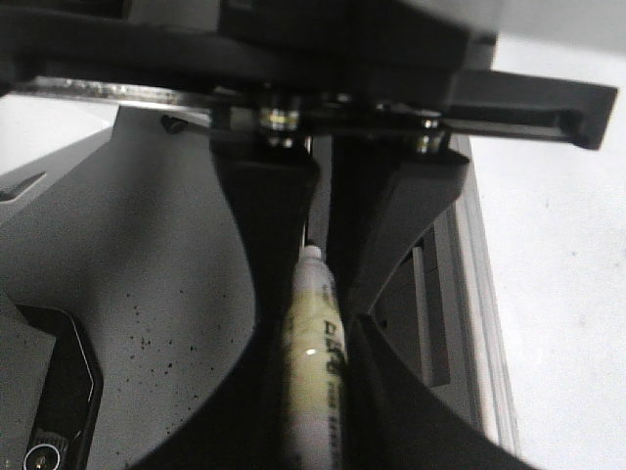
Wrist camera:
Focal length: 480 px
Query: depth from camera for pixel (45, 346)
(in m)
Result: 0.764 meters
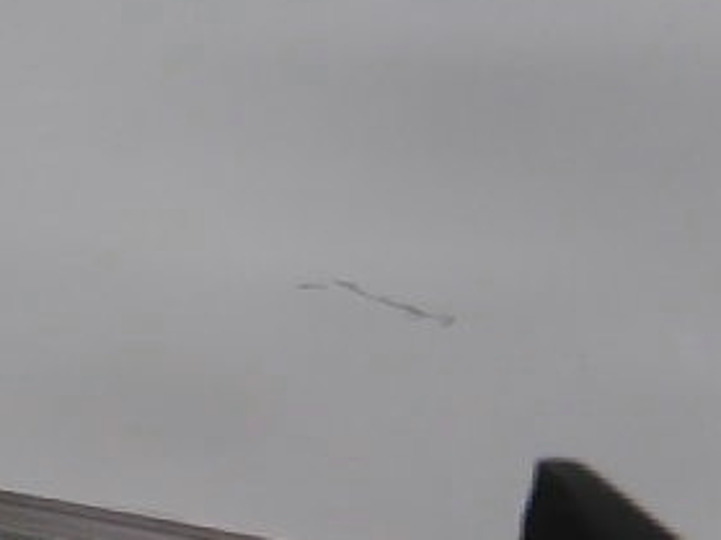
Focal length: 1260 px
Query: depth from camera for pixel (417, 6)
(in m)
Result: 0.297 meters
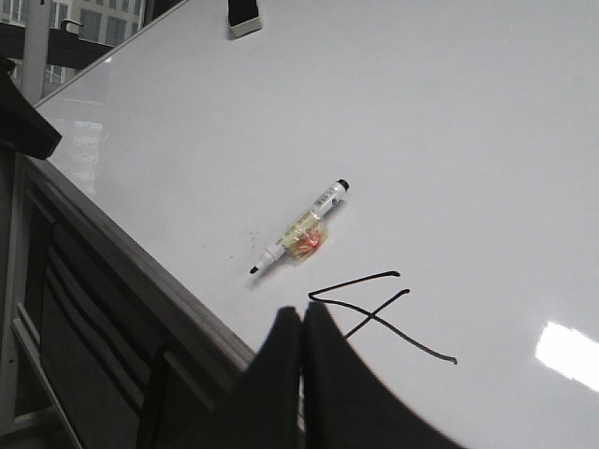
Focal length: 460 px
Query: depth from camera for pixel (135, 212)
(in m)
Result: 0.566 meters
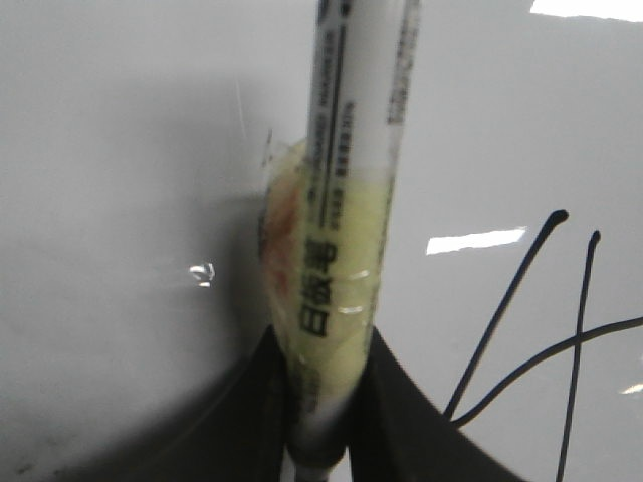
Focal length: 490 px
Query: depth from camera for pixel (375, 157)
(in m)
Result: 0.083 meters
